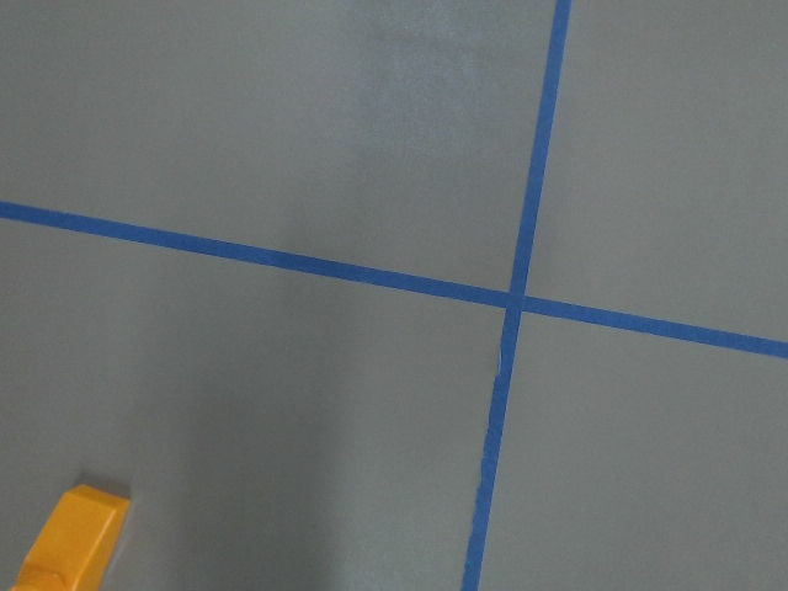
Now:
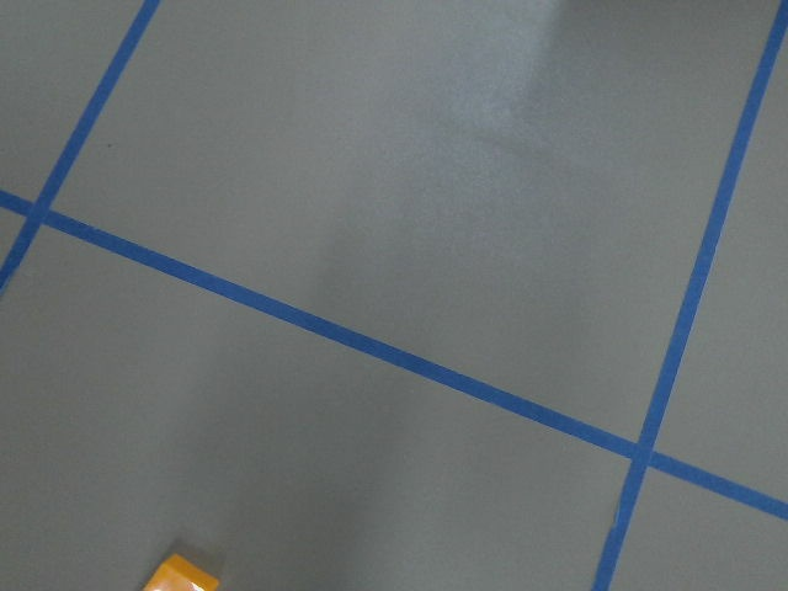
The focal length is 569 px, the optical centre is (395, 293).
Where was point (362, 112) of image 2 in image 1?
[182, 21]
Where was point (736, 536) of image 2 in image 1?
[616, 359]
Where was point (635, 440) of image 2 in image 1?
[507, 289]
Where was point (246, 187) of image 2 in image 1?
[79, 119]
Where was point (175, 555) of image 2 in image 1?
[82, 486]
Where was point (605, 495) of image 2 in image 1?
[486, 347]
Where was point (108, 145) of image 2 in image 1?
out of view
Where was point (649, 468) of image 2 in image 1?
[523, 313]
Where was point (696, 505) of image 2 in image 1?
[573, 339]
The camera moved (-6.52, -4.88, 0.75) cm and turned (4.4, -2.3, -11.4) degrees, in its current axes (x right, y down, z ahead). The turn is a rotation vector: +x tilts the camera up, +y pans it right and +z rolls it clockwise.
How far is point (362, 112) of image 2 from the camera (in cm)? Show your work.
In image 1: (182, 21)
Lens distortion: small
Corrected for the turn = (182, 21) rotated by (-4.4, 2.3, 11.4) degrees = (265, 43)
Disparity in x = 265 - 362 = -97 px
Pixels from centre = 265 - 395 = -130 px
Depth = (focal length * move right - pixels from centre * move ahead) / disparity = (569 * (-6.52) - (-130) * 0.75) / (-97) = (-3709.88 - (-97.5)) / (-97) = -3612.38 / (-97) = 37.2 cm
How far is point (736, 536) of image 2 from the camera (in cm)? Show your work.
In image 1: (616, 359)
Lens distortion: small
Corrected for the turn = (616, 359) rotated by (-4.4, 2.3, 11.4) degrees = (624, 451)
Disparity in x = 624 - 736 = -112 px
Pixels from centre = 624 - 395 = 229 px
Depth = (focal length * move right - pixels from centre * move ahead) / disparity = (569 * (-6.52) - 229 * 0.75) / (-112) = (-3709.88 - 171.75) / (-112) = -3881.63 / (-112) = 34.7 cm
